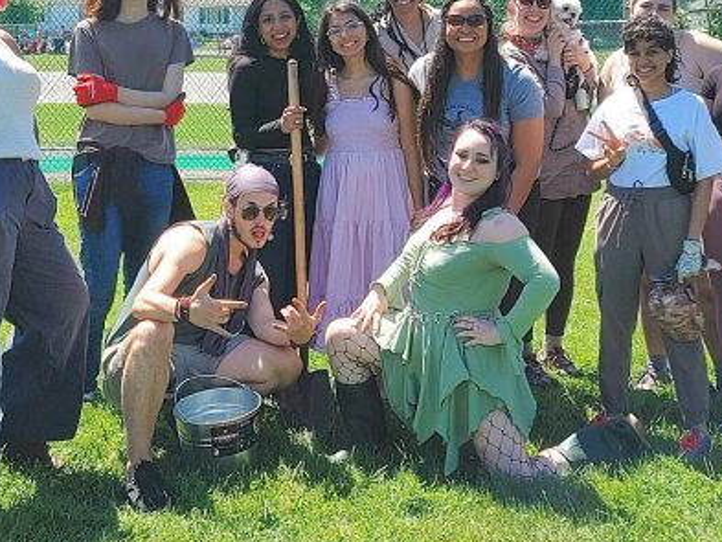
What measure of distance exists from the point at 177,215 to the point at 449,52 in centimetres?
151

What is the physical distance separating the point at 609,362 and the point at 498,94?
1232 mm

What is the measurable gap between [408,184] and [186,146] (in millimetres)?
8863

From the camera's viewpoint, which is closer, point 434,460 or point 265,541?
point 265,541

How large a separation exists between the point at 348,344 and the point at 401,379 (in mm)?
249

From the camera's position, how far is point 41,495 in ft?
13.0

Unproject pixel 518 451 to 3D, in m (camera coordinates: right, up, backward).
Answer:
(0.60, -0.68, -4.14)

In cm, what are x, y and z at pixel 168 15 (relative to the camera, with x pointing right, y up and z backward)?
(-91, 120, -499)

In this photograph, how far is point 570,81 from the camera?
5392 millimetres

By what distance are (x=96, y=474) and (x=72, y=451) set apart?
0.30 m

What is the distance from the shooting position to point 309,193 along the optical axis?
195 inches

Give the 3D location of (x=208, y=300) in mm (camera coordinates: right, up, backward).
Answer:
(-558, -107, -3938)

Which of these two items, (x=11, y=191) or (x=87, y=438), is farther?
(x=87, y=438)

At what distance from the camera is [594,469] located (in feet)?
13.9

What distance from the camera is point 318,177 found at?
497 centimetres

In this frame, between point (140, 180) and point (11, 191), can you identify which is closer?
point (11, 191)

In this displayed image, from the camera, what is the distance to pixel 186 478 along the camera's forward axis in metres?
4.10

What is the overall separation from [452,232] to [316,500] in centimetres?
112

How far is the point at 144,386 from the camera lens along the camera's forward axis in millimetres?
3975

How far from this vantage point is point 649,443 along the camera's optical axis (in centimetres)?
451

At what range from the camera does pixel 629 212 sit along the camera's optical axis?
4397mm
